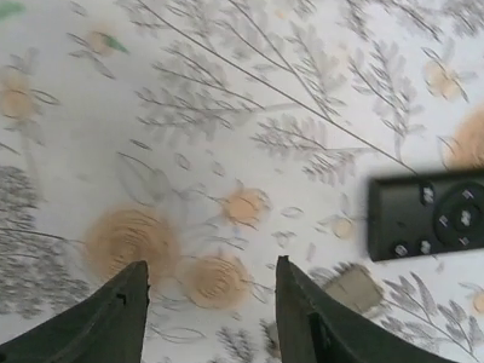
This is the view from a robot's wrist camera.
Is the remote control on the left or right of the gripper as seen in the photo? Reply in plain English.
To reach the remote control, the hand has to go right.
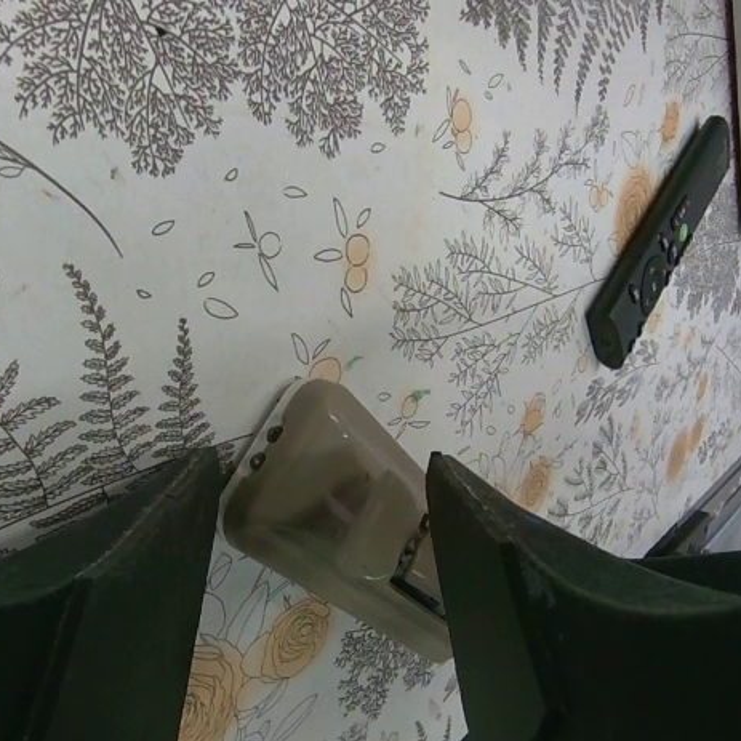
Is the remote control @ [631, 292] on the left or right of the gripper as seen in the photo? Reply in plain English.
To reach the remote control, the hand has to go right.
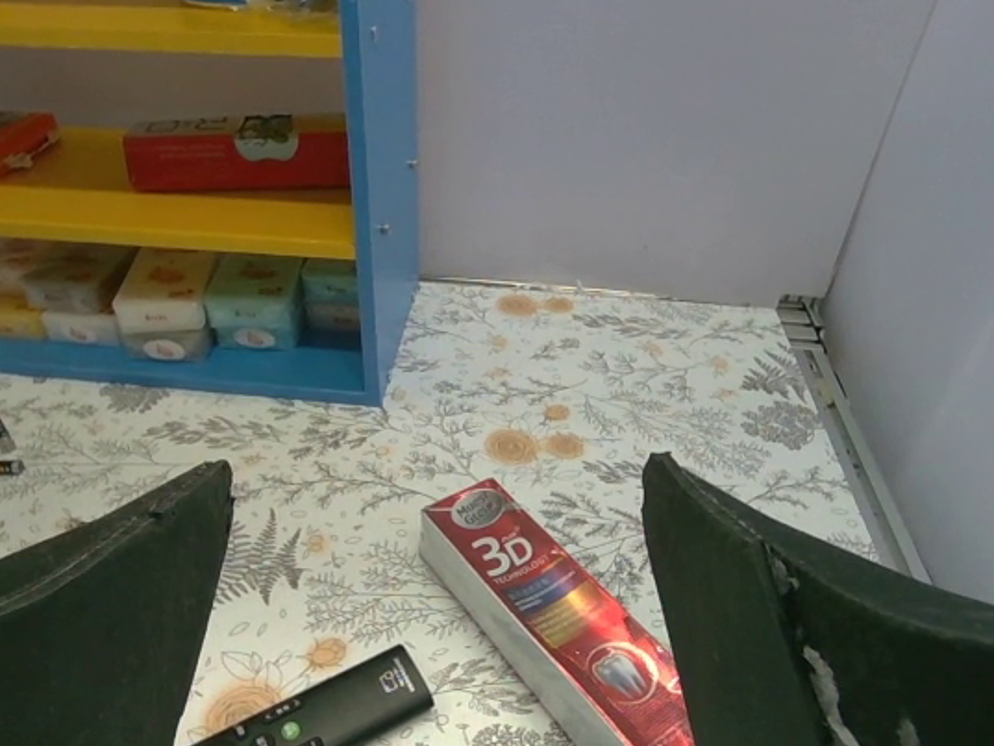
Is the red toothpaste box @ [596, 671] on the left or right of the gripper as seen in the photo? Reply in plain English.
To reach the red toothpaste box @ [596, 671], the hand has to go right.
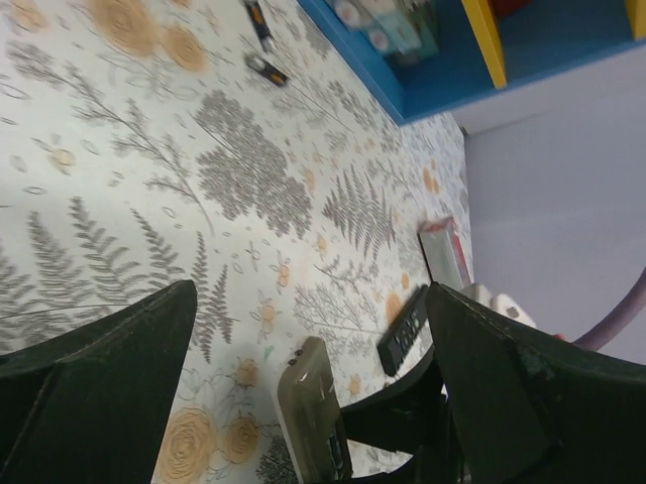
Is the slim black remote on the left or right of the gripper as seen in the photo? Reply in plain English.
To reach the slim black remote, the hand has to go right.
